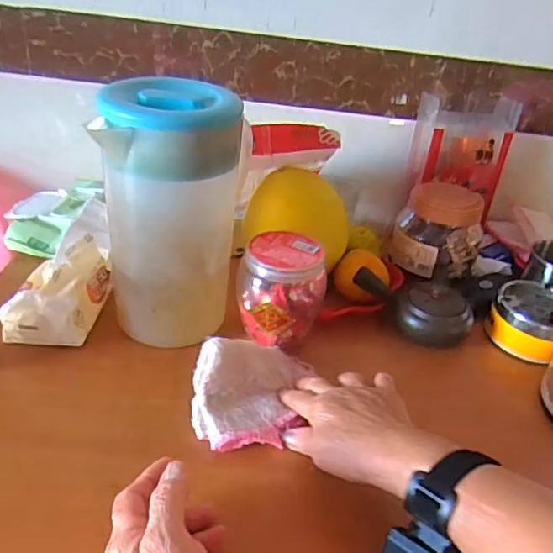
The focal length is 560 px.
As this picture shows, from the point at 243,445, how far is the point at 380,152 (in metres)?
0.540

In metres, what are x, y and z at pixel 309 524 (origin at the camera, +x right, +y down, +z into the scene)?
(0.027, 0.202, 0.457)

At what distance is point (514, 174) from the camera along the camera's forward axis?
94.2 centimetres

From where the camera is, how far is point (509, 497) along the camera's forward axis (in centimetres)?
35.2

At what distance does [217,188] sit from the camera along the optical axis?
549 mm

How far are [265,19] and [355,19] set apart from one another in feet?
0.410

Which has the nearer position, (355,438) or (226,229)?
(355,438)

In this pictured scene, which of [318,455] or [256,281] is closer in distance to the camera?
[318,455]

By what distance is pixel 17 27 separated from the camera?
31.47 inches

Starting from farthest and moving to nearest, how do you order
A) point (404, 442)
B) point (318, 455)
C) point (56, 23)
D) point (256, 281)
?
point (56, 23)
point (256, 281)
point (318, 455)
point (404, 442)

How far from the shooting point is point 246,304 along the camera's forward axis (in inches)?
23.76

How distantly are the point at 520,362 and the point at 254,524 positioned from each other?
37.1 centimetres

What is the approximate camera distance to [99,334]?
640mm

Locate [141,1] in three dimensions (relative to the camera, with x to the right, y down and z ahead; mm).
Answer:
(-188, -383, 778)

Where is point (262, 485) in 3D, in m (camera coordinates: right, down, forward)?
(-0.012, 0.181, 0.486)

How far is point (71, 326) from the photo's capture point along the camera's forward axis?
58.2cm

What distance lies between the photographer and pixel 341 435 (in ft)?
1.467

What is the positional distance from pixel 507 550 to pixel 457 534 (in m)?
0.037

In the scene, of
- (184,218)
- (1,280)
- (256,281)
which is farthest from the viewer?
(1,280)

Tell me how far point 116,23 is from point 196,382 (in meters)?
0.550

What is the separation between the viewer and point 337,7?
30.68 inches

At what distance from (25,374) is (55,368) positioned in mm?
29
